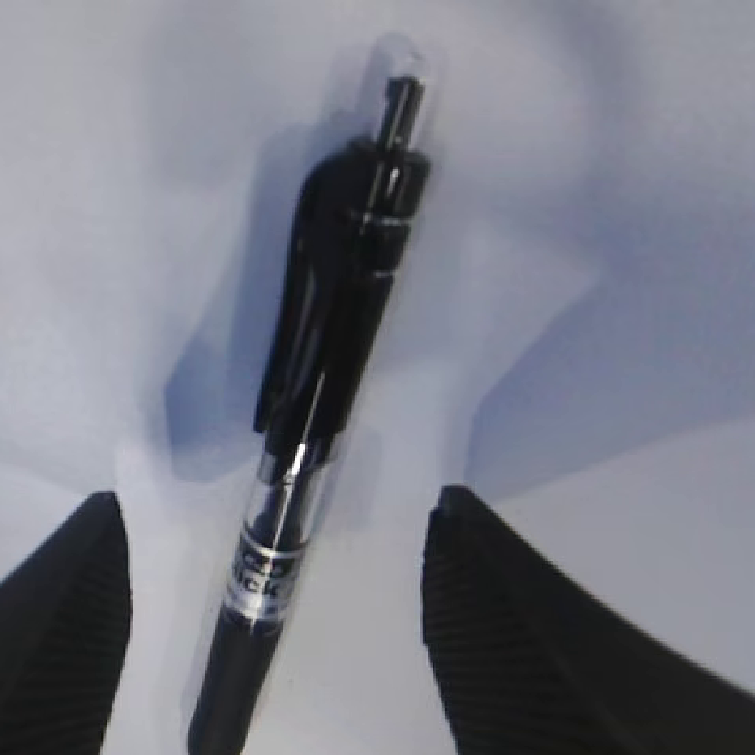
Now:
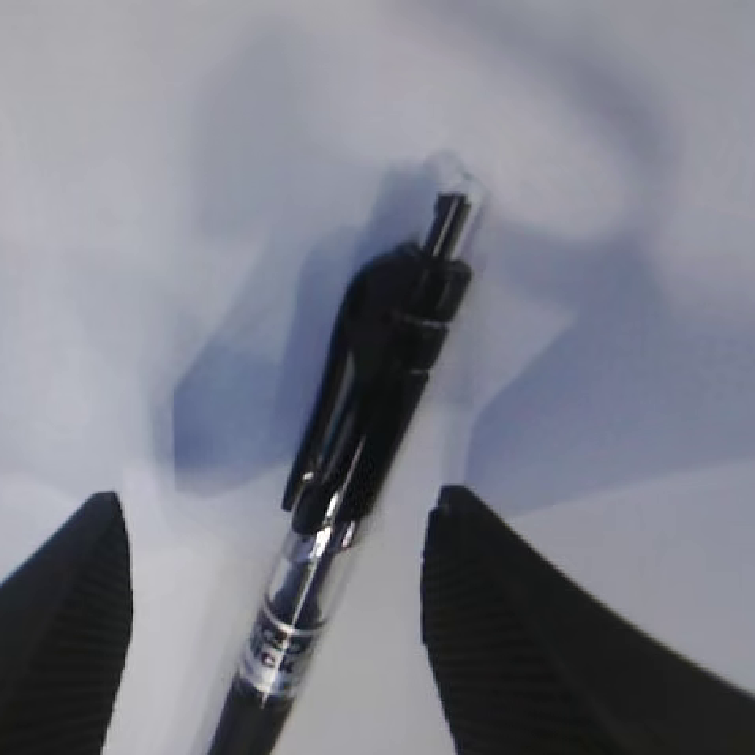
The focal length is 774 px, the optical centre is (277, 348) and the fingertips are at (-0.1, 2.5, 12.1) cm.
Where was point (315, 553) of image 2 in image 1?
[290, 473]
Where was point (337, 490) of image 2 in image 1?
[308, 404]
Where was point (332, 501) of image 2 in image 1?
[304, 416]
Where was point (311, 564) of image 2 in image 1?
[288, 484]
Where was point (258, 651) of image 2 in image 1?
[241, 577]
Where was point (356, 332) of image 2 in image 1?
[313, 239]
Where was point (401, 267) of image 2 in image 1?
[355, 162]
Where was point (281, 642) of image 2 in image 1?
[263, 566]
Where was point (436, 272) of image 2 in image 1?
[392, 164]
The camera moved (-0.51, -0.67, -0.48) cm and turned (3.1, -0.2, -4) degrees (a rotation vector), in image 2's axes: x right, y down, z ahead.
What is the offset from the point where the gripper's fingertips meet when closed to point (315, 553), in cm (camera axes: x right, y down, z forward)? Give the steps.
Match in image 1: (290, 473)
Lens distortion: small
Without the rotation = (290, 473) rotated by (-3.1, 0.2, 4) degrees = (283, 517)
Parallax in y = 517 − 553 = -36 px
Pixels from centre = 517 − 348 = 169 px
Depth = (focal length × move down − pixels from centre × move ahead) ÷ parallax = (774 × (-0.67) − 169 × (-0.48)) ÷ (-36) = (-518.58 − (-81.12)) ÷ (-36) = -437.46 ÷ (-36) = 12.2 cm
Right of the camera = (x − centre x) × depth ÷ focal length = (315 − 277) × 12.2 ÷ 774 = 0.6 cm
Down from the camera = (y − centre y) × depth ÷ focal length = (553 − 348) × 12.2 ÷ 774 = 3.2 cm
Offset = (right, down, depth) − fingertips = (0.6, 3.2, 12.2) − (-0.1, 2.5, 12.1) = (0.7, 0.7, 0.1) cm
If I closed now, would that point be between the fingertips? yes
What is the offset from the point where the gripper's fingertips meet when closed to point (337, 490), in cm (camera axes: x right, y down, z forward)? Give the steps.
Match in image 1: (308, 404)
Lens distortion: small
Without the rotation = (308, 404) rotated by (-3.1, 0.2, 4) degrees = (305, 448)
Parallax in y = 448 − 490 = -42 px
Pixels from centre = 448 − 348 = 100 px
Depth = (focal length × move down − pixels from centre × move ahead) ÷ parallax = (774 × (-0.67) − 100 × (-0.48)) ÷ (-42) = (-518.58 − (-48)) ÷ (-42) = -470.58 ÷ (-42) = 11.2 cm
Right of the camera = (x − centre x) × depth ÷ focal length = (337 − 277) × 11.2 ÷ 774 = 0.9 cm
Down from the camera = (y − centre y) × depth ÷ focal length = (490 − 348) × 11.2 ÷ 774 = 2.1 cm
Offset = (right, down, depth) − fingertips = (0.9, 2.1, 11.2) − (-0.1, 2.5, 12.1) = (1.0, -0.4, -0.9) cm
If I closed now, would that point be between the fingertips? yes
